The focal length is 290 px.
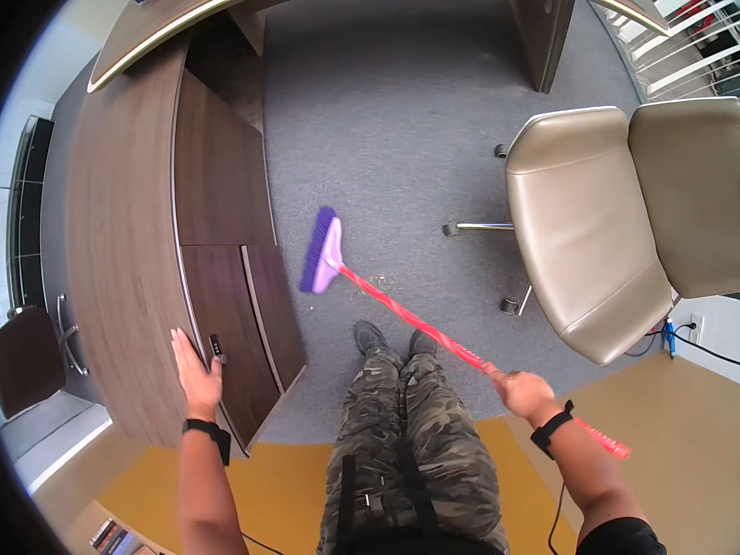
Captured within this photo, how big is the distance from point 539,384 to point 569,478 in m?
0.186

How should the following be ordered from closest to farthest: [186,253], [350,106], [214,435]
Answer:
[214,435]
[186,253]
[350,106]

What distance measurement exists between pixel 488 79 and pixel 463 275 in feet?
2.884

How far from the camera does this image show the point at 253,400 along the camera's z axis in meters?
0.613

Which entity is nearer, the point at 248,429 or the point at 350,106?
the point at 248,429

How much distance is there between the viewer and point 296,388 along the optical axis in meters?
1.124

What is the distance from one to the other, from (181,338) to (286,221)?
0.688 meters

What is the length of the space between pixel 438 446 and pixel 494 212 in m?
0.875

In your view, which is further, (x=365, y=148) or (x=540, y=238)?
(x=365, y=148)

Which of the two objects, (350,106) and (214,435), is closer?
(214,435)

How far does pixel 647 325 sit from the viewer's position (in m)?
0.471

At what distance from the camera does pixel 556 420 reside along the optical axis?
0.333 meters

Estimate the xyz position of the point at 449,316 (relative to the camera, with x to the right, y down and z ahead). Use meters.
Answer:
(0.304, 0.151, 1.059)

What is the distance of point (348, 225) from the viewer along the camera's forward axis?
1.048m

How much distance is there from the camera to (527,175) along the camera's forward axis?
0.555 metres

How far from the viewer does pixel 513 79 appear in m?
0.933

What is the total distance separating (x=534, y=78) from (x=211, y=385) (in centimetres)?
161.2

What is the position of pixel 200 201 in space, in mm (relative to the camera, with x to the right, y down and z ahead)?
(-397, -170, 557)

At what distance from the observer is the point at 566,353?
1.092 meters

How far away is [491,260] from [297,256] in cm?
75.0

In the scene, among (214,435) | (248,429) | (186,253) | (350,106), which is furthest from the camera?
(350,106)

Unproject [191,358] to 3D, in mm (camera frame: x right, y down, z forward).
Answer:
(-336, 147, 438)

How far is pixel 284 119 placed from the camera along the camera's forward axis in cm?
101.5
